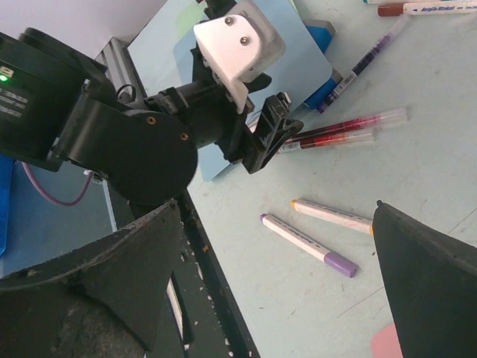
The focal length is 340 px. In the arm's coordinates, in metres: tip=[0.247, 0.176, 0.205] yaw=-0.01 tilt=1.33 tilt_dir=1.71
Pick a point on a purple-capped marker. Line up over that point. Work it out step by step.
Purple-capped marker: at (329, 256)
Going straight down, the gripper lands at: (389, 260)
Error right in the image: about -0.056 m
Error up in the image: about 0.006 m
Image right, in the arm's axes = (cos(yaw), sin(yaw)) = (cos(-0.01), sin(-0.01)) = (1.000, -0.010)
Image up, in the arm's axes = (-sin(yaw), cos(yaw)) = (0.010, 1.000)
Move = error right * image right + error up * image up = -0.056 * (1.000, -0.010) + 0.006 * (0.010, 1.000) = (-0.056, 0.007) m
Goal = tip + move = (0.247, 0.176) + (-0.056, 0.007) = (0.191, 0.183) m
Distance to move = sqrt((-0.056)^2 + 0.007^2) = 0.056 m
Lined up already (within 0.02 m)? 0.056 >= 0.02, so no
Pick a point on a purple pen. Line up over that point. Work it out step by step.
Purple pen: at (395, 30)
Going straight down, the gripper lands at: (389, 260)
Error right in the image: about 0.041 m
Error up in the image: about 0.242 m
Image right, in the arm's axes = (cos(yaw), sin(yaw)) = (cos(-0.01), sin(-0.01)) = (1.000, -0.010)
Image up, in the arm's axes = (-sin(yaw), cos(yaw)) = (0.010, 1.000)
Move = error right * image right + error up * image up = 0.041 * (1.000, -0.010) + 0.242 * (0.010, 1.000) = (0.043, 0.242) m
Goal = tip + move = (0.247, 0.176) + (0.043, 0.242) = (0.290, 0.418) m
Distance to move = sqrt(0.043^2 + 0.242^2) = 0.246 m
Lined up already (within 0.02 m)? 0.246 >= 0.02, so no
